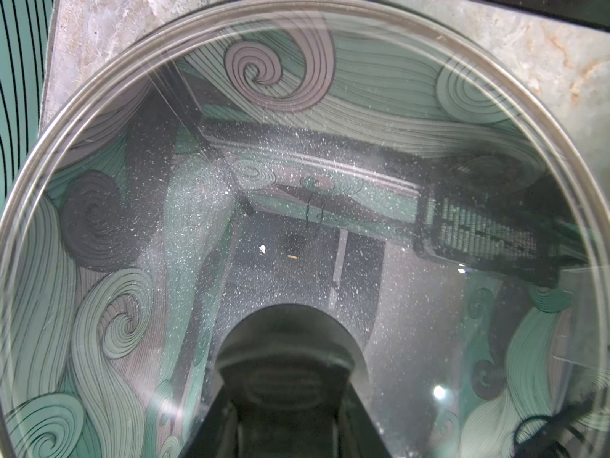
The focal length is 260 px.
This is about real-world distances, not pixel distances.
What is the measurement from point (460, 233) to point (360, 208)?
0.081 m

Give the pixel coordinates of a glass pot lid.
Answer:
(321,159)

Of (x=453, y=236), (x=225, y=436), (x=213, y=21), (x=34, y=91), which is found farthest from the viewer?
(x=34, y=91)

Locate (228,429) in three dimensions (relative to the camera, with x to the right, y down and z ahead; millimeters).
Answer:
(-21, 51, 67)

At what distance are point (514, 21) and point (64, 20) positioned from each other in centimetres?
37.4

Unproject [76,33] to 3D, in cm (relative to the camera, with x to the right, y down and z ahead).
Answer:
(-20.3, -16.2, 21.5)

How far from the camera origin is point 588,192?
129 millimetres

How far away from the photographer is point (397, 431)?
215 millimetres

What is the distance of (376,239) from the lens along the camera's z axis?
22.0 cm

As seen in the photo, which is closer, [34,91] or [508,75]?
[508,75]

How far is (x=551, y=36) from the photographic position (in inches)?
8.35

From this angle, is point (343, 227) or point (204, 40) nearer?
point (204, 40)

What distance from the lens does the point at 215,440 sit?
2.50 inches

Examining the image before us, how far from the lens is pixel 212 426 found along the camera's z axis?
67mm

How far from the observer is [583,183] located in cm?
12.9

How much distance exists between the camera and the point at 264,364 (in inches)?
2.83

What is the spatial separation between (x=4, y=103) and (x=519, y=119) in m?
0.403
